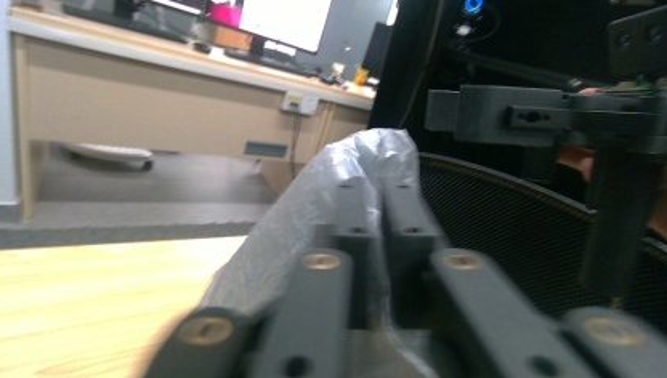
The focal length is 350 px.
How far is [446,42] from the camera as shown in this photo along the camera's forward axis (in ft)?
4.833

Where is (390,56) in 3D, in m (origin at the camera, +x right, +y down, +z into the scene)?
(0.237, -0.551, 1.443)

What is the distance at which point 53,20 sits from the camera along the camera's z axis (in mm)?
1102

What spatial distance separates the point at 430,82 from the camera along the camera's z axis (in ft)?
5.031

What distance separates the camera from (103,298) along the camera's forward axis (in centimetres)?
38.7

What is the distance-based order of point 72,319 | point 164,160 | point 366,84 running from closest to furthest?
point 72,319
point 164,160
point 366,84

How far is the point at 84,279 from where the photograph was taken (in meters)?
0.402

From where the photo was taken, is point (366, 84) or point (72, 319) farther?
point (366, 84)

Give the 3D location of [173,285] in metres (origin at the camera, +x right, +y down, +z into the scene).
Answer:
(-0.199, 0.121, 0.434)

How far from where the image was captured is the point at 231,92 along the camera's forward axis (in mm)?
1469

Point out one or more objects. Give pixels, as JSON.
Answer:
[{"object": "film", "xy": [316, 212]}]

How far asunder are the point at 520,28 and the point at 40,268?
1.543m

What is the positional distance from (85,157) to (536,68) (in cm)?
212.6

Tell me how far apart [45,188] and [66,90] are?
56.2cm

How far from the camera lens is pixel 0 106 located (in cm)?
111.3

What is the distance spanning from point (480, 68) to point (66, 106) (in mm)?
1553

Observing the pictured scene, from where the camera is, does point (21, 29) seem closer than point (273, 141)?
Yes

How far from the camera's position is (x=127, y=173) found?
1819 millimetres
